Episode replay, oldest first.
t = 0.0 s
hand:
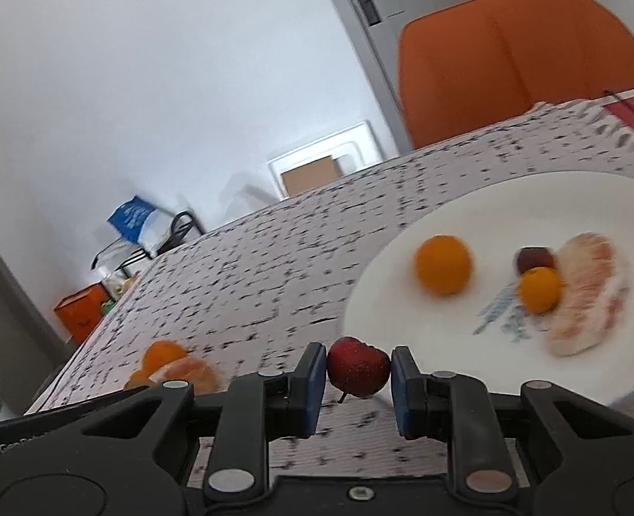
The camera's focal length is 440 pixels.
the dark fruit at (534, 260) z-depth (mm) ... 229
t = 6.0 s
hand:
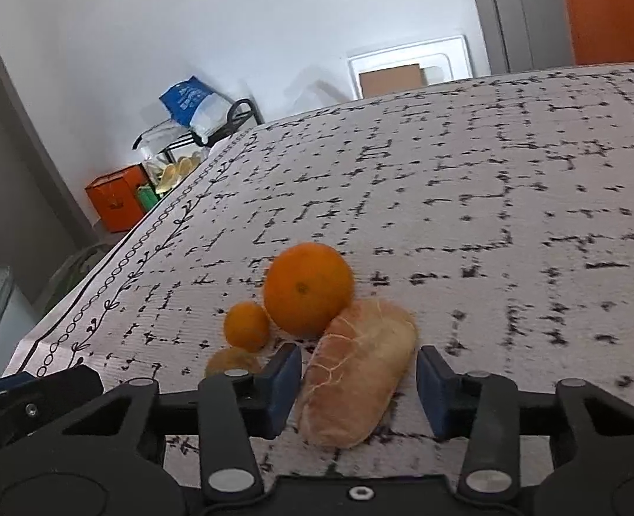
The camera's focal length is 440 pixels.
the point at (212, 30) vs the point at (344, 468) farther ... point at (212, 30)
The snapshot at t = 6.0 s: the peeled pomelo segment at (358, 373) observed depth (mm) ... 143
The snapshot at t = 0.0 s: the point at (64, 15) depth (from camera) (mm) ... 1624
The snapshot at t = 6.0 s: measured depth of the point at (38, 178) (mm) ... 2243
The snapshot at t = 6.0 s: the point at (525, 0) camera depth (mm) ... 1209
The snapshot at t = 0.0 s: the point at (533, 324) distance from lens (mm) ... 216
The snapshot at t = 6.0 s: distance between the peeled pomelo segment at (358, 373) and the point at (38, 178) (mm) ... 2758
